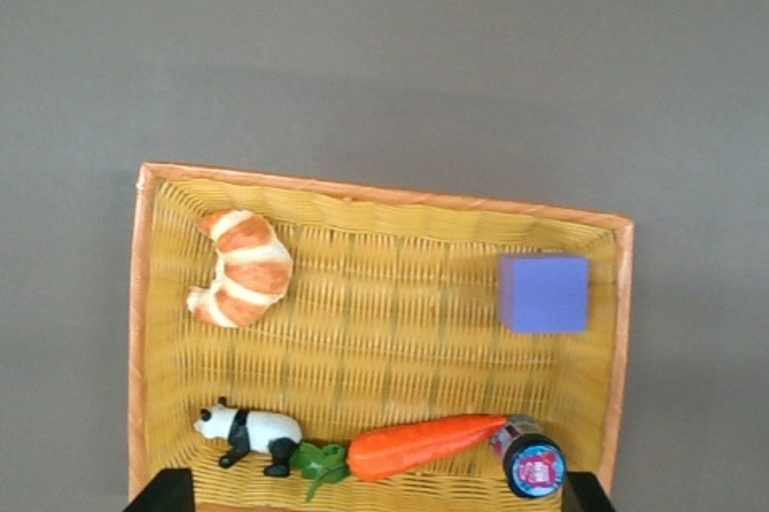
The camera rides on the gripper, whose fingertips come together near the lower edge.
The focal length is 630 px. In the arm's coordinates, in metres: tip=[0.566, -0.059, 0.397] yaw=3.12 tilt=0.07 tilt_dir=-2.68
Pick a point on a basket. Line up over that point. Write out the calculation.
Basket: pixel (385, 334)
Going straight down, the gripper lands at: (379, 317)
Offset right in the picture ~ 0.004 m
Offset up in the picture ~ -0.014 m
Picture right, in the arm's axes = (cos(yaw), sin(yaw)) = (cos(3.12), sin(3.12)) = (-1.000, 0.022)
Picture up, in the arm's axes = (-sin(yaw), cos(yaw)) = (-0.022, -1.000)
Move = offset right * picture right + offset up * picture up = 0.004 * (-1.000, 0.022) + (-0.014) * (-0.022, -1.000) = (-0.004, 0.014) m
Target = tip + move = (0.566, -0.059) + (-0.004, 0.014) = (0.562, -0.045) m
Distance to move = sqrt((-0.004)**2 + 0.014**2) = 0.015 m
Lined up before the move (within 0.02 m)? 0.015 < 0.02, so yes
